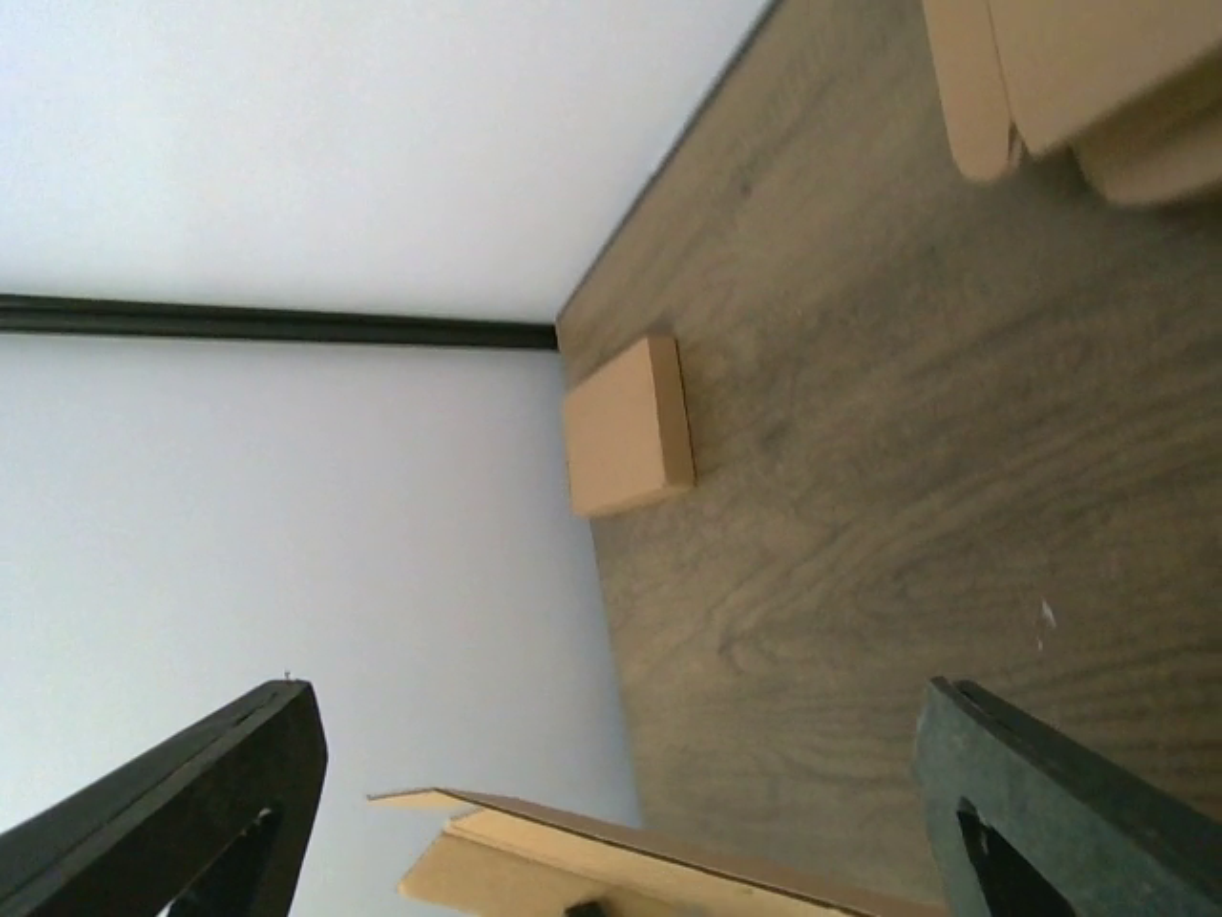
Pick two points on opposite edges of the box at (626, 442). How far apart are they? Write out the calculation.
True size: about 13.7 cm
Endpoints: (615, 359), (635, 504)
Size in the image = sqrt((635 - 615)^2 + (504 - 359)^2) = 146 px
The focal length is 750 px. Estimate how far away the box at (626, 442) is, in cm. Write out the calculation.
Depth = focal length * true size / size in the image = 750 * 13.7 / 146 = 70.4 cm
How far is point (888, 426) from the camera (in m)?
0.449
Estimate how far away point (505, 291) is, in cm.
88.2
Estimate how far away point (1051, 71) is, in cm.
32.4
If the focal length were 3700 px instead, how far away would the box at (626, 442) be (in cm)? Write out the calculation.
Depth = focal length * true size / size in the image = 3700 * 13.7 / 146 = 347.2 cm
